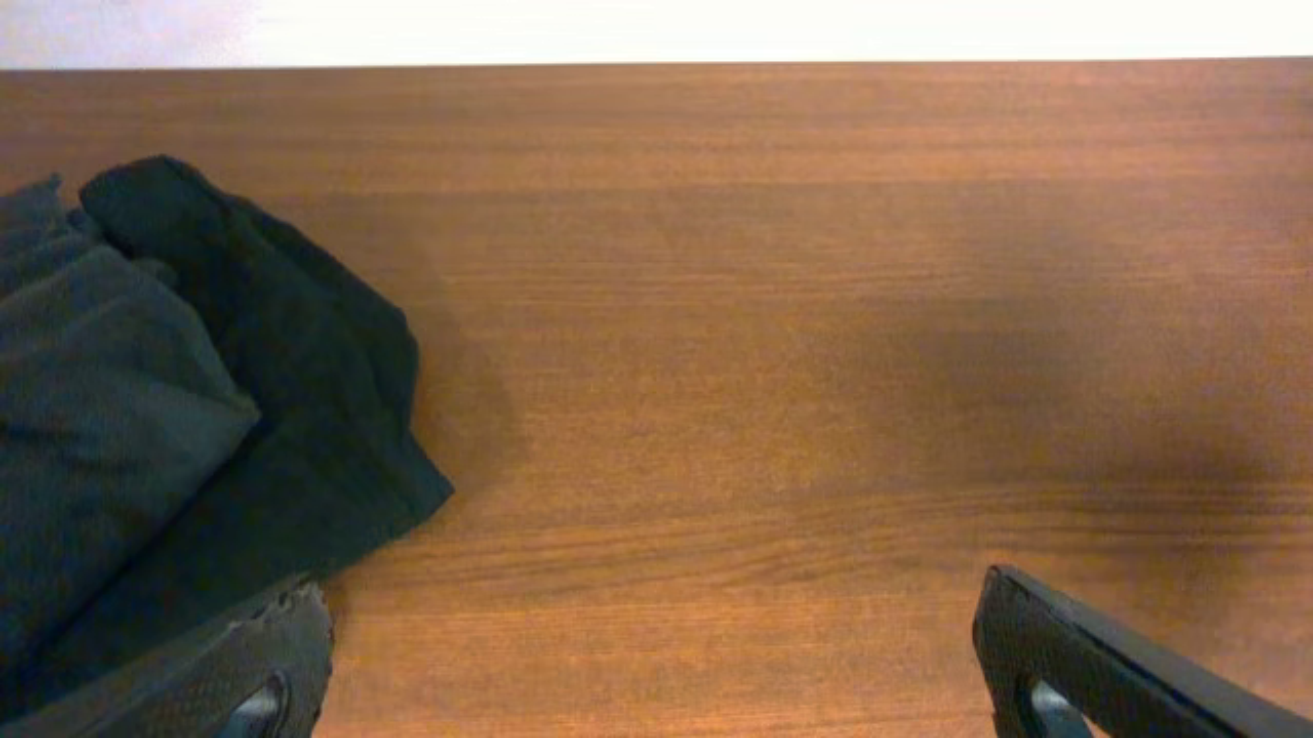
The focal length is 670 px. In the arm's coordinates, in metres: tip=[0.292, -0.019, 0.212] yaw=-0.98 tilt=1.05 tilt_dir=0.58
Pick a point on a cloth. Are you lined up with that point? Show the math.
Cloth: pixel (130, 417)
Going straight down, the gripper lands: below the picture
Offset right in the picture ~ -0.192 m
Offset up in the picture ~ 0.095 m
Picture right, in the arm's axes = (cos(yaw), sin(yaw)) = (cos(-0.98), sin(-0.98)) = (0.557, -0.830)
Picture up, in the arm's axes = (-sin(yaw), cos(yaw)) = (0.830, 0.557)
Move = offset right * picture right + offset up * picture up = -0.192 * (0.557, -0.830) + 0.095 * (0.830, 0.557) = (-0.028, 0.212) m
New position = tip + move = (0.292, -0.019) + (-0.028, 0.212) = (0.264, 0.193) m
Length of the move = sqrt((-0.028)**2 + 0.212**2) = 0.214 m
Lined up (within 0.02 m)? 0.214 >= 0.02, so no
